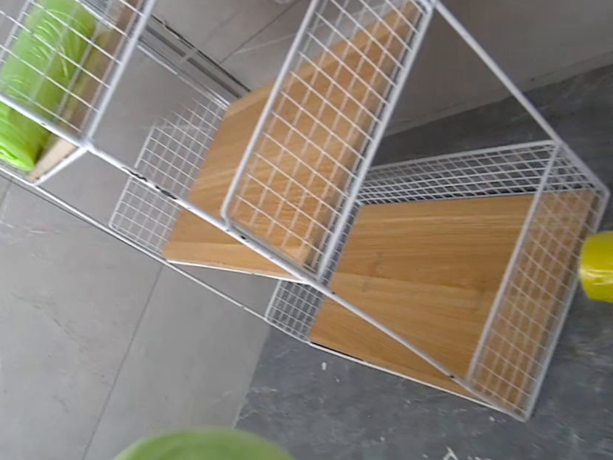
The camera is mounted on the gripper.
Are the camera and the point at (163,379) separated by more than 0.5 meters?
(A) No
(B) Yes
B
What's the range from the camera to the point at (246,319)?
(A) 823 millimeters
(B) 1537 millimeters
A
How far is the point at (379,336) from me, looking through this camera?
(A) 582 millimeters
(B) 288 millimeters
A
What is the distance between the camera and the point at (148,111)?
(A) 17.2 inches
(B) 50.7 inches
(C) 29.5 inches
C
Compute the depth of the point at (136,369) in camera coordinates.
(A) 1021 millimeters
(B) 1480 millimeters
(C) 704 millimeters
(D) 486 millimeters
C
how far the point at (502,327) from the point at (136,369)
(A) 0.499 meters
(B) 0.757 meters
A
